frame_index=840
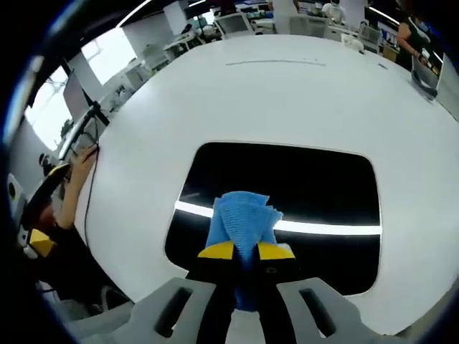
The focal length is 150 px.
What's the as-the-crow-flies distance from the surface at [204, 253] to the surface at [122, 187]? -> About 22.1 centimetres
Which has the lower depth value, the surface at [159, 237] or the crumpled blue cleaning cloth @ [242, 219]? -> The crumpled blue cleaning cloth @ [242, 219]
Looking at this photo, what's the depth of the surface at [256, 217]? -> About 10.8 centimetres
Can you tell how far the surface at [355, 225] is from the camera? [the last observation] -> About 10.9 centimetres
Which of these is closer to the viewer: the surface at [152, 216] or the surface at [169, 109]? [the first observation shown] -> The surface at [152, 216]
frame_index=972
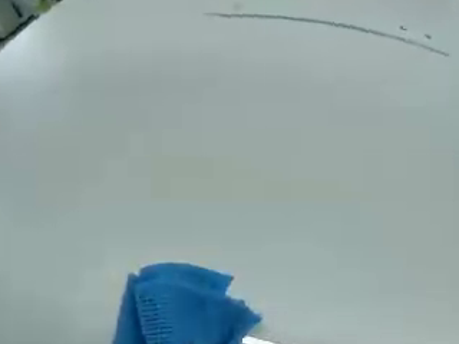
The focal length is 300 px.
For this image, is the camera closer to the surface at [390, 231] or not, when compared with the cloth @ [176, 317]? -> No
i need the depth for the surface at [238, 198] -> About 17.2 centimetres
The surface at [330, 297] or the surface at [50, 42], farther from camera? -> The surface at [50, 42]
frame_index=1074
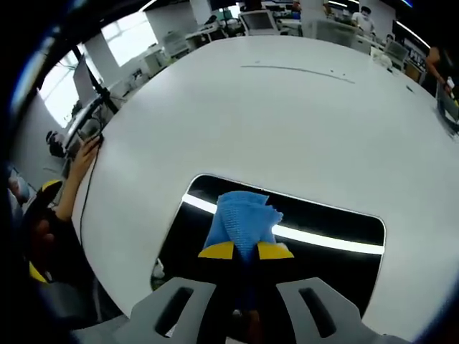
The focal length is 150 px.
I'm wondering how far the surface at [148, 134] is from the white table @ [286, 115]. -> About 25.4 centimetres
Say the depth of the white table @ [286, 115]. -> About 20.3 centimetres
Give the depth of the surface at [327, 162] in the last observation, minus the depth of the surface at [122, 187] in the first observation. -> -5.2 centimetres
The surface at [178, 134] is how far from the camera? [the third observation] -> About 22.6 centimetres
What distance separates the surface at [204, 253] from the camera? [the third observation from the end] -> About 8.5 centimetres
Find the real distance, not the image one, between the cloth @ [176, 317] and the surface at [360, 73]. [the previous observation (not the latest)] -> About 24.2 centimetres
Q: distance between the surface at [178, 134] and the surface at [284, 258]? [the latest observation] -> About 22.6 centimetres
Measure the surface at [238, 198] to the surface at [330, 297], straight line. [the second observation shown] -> About 7.4 centimetres
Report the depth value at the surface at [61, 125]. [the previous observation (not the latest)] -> About 23.8 centimetres
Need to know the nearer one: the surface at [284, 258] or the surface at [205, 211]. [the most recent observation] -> The surface at [284, 258]
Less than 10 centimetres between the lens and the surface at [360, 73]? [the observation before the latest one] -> No
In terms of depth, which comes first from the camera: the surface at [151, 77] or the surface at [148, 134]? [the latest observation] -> The surface at [148, 134]
